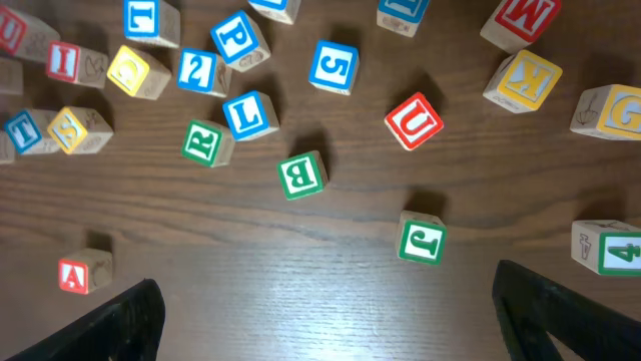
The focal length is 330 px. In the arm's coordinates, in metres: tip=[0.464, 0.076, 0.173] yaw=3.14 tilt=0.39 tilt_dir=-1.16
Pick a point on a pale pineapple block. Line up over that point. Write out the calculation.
Pale pineapple block: pixel (606, 240)
Going straight down, the gripper lands at: (353, 205)
Offset right in the picture ≈ 0.171 m
Offset up in the picture ≈ -0.014 m
Picture right, in the arm's axes = (cos(yaw), sin(yaw)) = (cos(3.14), sin(3.14)) = (-1.000, 0.002)
Picture up, in the arm's axes = (-sin(yaw), cos(yaw)) = (-0.002, -1.000)
Move = offset right · picture right + offset up · picture up = 0.171 · (-1.000, 0.002) + (-0.014) · (-0.002, -1.000) = (-0.171, 0.014) m
Goal = tip + move = (0.464, 0.076) + (-0.171, 0.014) = (0.293, 0.090) m
Length of the move = √((-0.171)² + 0.014²) = 0.172 m
Lined up already (within 0.02 m)? 0.172 ≥ 0.02, so no
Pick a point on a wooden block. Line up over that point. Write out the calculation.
Wooden block: pixel (85, 269)
Going straight down, the gripper lands at: (353, 205)
Offset right in the picture ≈ -0.237 m
Offset up in the picture ≈ -0.062 m
Picture right, in the arm's axes = (cos(yaw), sin(yaw)) = (cos(3.14), sin(3.14)) = (-1.000, 0.002)
Picture up, in the arm's axes = (-sin(yaw), cos(yaw)) = (-0.002, -1.000)
Move = offset right · picture right + offset up · picture up = -0.237 · (-1.000, 0.002) + (-0.062) · (-0.002, -1.000) = (0.237, 0.062) m
Goal = tip + move = (0.464, 0.076) + (0.237, 0.062) = (0.701, 0.138) m
Length of the move = √(0.237² + 0.062²) = 0.245 m
Lined up already (within 0.02 m)? 0.245 ≥ 0.02, so no
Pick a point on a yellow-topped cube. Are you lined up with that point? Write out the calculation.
Yellow-topped cube: pixel (606, 118)
Going straight down, the gripper lands at: (353, 205)
Offset right in the picture ≈ 0.163 m
Offset up in the picture ≈ 0.066 m
Picture right, in the arm's axes = (cos(yaw), sin(yaw)) = (cos(3.14), sin(3.14)) = (-1.000, 0.002)
Picture up, in the arm's axes = (-sin(yaw), cos(yaw)) = (-0.002, -1.000)
Move = offset right · picture right + offset up · picture up = 0.163 · (-1.000, 0.002) + 0.066 · (-0.002, -1.000) = (-0.163, -0.066) m
Goal = tip + move = (0.464, 0.076) + (-0.163, -0.066) = (0.301, 0.010) m
Length of the move = √((-0.163)² + (-0.066)²) = 0.176 m
Lined up (within 0.02 m)? 0.176 ≥ 0.02, so no
